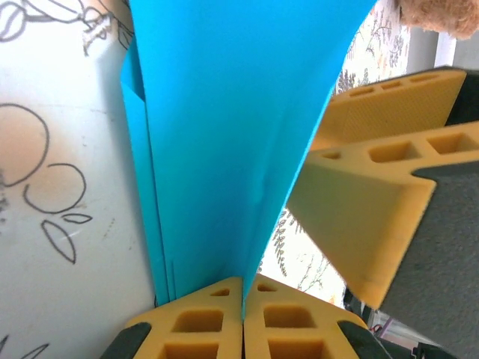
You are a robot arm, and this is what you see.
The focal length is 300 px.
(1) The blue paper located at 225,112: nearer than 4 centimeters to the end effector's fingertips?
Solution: no
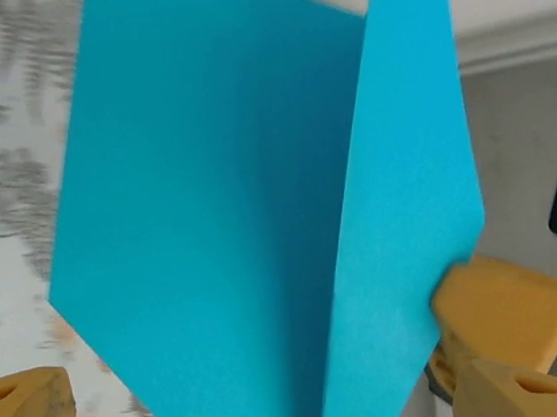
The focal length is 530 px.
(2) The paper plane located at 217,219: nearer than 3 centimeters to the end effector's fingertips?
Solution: no
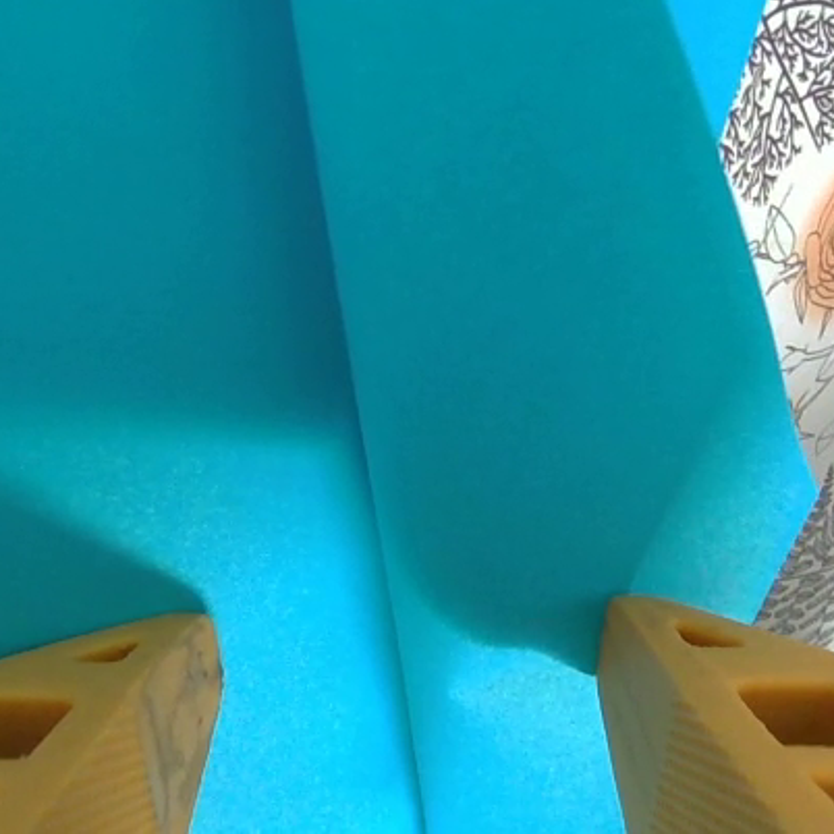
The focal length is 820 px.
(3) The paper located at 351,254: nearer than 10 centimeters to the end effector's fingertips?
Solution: yes
